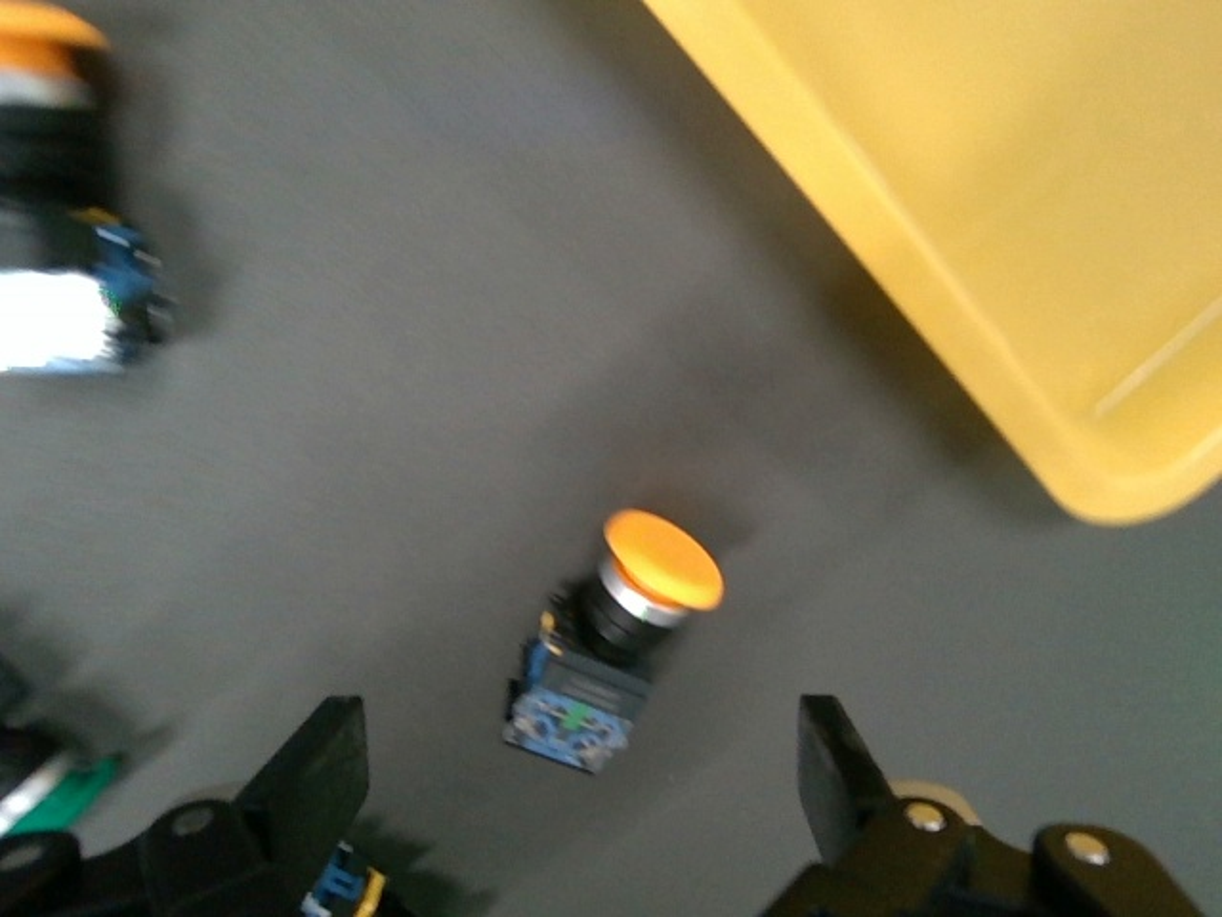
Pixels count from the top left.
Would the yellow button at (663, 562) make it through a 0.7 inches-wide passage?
No
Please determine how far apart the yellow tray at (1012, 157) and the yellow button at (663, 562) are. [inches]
Roughly 6 inches
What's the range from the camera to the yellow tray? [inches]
Roughly 8 inches
